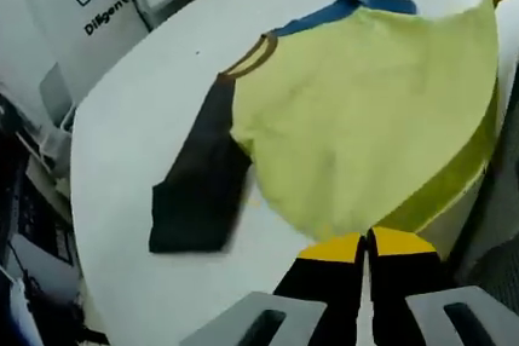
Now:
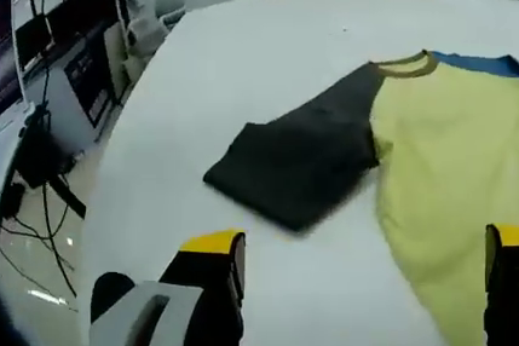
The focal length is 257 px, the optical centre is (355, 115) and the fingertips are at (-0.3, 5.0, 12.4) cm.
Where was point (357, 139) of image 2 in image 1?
[228, 150]
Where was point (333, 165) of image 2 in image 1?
[225, 181]
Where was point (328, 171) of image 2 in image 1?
[222, 188]
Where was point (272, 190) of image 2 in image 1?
[192, 228]
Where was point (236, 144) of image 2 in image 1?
[155, 209]
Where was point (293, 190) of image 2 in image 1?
[205, 219]
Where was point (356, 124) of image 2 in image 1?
[223, 138]
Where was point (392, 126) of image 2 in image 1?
[250, 122]
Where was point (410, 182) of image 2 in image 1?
[278, 160]
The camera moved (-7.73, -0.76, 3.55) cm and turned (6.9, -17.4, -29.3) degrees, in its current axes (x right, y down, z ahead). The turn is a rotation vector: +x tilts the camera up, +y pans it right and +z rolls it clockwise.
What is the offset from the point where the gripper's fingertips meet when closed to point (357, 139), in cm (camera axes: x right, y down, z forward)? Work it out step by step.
Match in image 1: (228, 150)
Lens distortion: too large to triangulate
Estimated depth ≈ 27.1 cm
Right of the camera = (x − centre x) × depth / focal length = (357 − 355) × 27.1 / 257 = 0.2 cm
Down from the camera = (y − centre y) × depth / focal length = (139 − 115) × 27.1 / 257 = 2.5 cm
Offset = (right, down, depth) − fingertips = (0.2, 2.5, 27.1) − (-0.3, 5.0, 12.4) = (0.5, -2.5, 14.7) cm
Would closing now pinch that exact spot? no
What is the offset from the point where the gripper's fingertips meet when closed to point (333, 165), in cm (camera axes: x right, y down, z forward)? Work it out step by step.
Match in image 1: (225, 181)
Lens distortion: too large to triangulate
Estimated depth ≈ 25.2 cm
Right of the camera = (x − centre x) × depth / focal length = (333 − 355) × 25.2 / 257 = -2.2 cm
Down from the camera = (y − centre y) × depth / focal length = (165 − 115) × 25.2 / 257 = 4.9 cm
Offset = (right, down, depth) − fingertips = (-2.2, 4.9, 25.2) − (-0.3, 5.0, 12.4) = (-1.9, -0.1, 12.8) cm
Would closing now pinch that exact spot? no
